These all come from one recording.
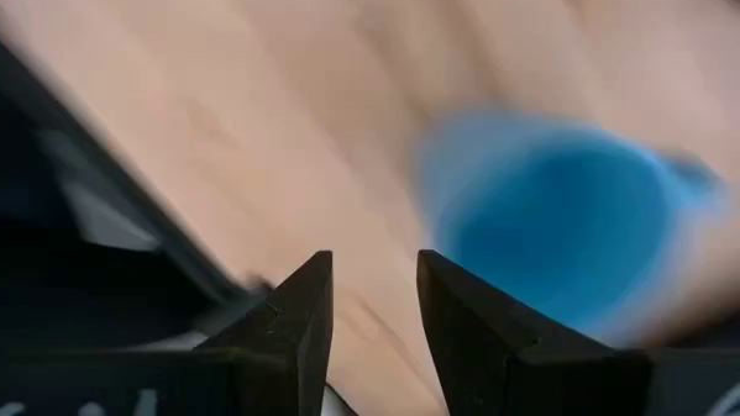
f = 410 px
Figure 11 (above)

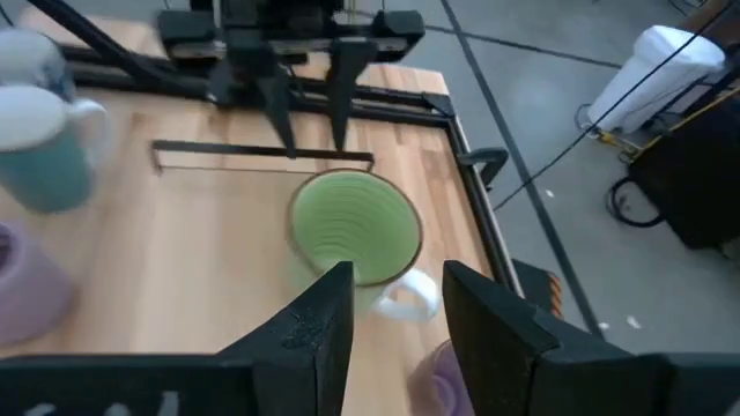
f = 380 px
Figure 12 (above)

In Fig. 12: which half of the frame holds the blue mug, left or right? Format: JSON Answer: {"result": "left"}
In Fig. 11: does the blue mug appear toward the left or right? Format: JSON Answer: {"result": "right"}
